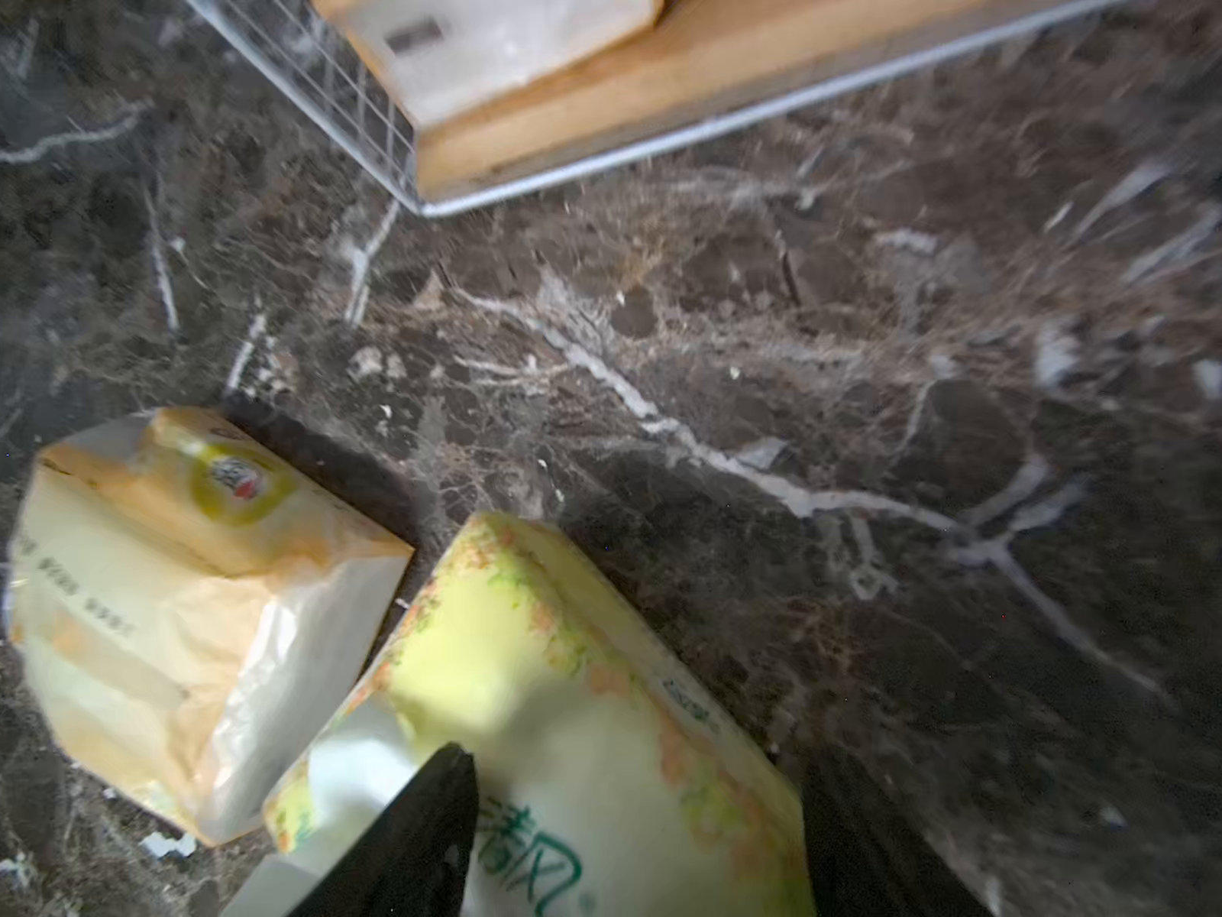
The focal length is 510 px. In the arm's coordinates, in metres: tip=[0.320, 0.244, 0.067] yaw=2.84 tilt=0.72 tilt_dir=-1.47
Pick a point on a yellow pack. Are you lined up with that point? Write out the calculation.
Yellow pack: pixel (565, 659)
Going straight down, the gripper lands at: (635, 764)
Offset right in the picture: about -0.015 m
Offset up in the picture: about 0.017 m
Picture right, in the arm's axes = (cos(yaw), sin(yaw)) = (cos(2.84), sin(2.84)) = (-0.955, 0.297)
Picture up, in the arm's axes = (-sin(yaw), cos(yaw)) = (-0.297, -0.955)
Move = offset right * picture right + offset up * picture up = -0.015 * (-0.955, 0.297) + 0.017 * (-0.297, -0.955) = (0.009, -0.021) m
Target = tip + move = (0.320, 0.244) + (0.009, -0.021) = (0.329, 0.223) m
Length of the move = sqrt(0.009^2 + (-0.021)^2) = 0.023 m
Lined up (within 0.02 m)? 0.023 >= 0.02, so no
